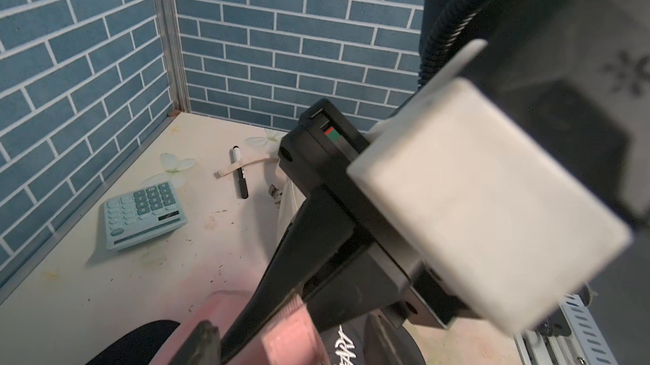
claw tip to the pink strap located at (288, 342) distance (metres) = 0.005
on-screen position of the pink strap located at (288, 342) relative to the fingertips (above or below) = below
